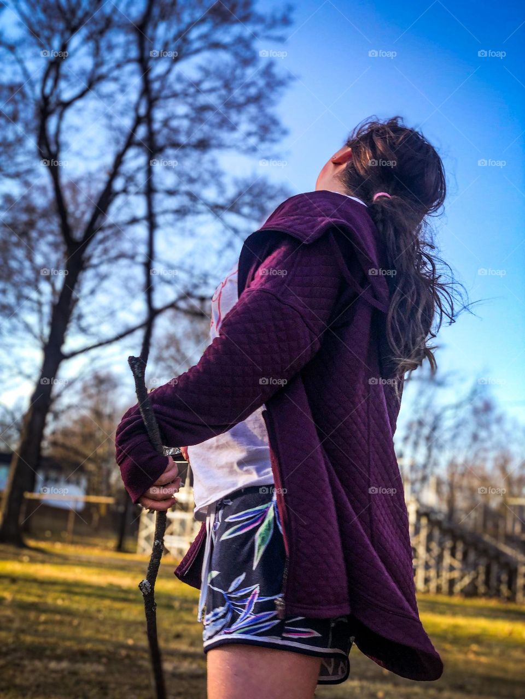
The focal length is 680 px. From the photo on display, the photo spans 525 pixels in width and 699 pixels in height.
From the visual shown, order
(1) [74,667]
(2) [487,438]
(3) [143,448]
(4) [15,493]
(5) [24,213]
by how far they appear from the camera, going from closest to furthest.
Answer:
(3) [143,448], (1) [74,667], (5) [24,213], (4) [15,493], (2) [487,438]

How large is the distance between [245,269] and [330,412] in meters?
0.31

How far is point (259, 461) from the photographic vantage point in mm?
1193

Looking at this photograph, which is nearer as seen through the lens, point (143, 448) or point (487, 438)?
point (143, 448)

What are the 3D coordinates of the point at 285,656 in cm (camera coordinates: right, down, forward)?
(3, 47, 105)

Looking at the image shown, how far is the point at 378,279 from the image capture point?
4.15ft

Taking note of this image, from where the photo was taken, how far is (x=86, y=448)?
1898 cm

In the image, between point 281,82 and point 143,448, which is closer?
point 143,448

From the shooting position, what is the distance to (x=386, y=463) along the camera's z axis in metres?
1.22

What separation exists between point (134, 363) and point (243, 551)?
36cm

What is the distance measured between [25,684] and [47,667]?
435 mm

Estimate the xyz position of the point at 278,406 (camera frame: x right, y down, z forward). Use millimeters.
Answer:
(28, 97, 1172)

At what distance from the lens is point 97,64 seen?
7980 mm

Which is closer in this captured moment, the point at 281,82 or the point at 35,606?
the point at 35,606

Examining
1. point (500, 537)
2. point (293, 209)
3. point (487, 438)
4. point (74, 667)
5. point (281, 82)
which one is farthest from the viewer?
point (487, 438)

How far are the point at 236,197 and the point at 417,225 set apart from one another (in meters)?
7.56

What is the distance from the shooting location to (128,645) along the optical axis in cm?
484

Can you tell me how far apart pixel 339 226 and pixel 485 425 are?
2237 centimetres

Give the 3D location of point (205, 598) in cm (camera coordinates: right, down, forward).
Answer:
(-10, 43, 117)

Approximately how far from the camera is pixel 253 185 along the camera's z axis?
871 cm

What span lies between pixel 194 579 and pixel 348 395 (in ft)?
1.61

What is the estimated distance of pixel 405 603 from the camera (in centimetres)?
112

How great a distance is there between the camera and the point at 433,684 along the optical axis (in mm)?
5020
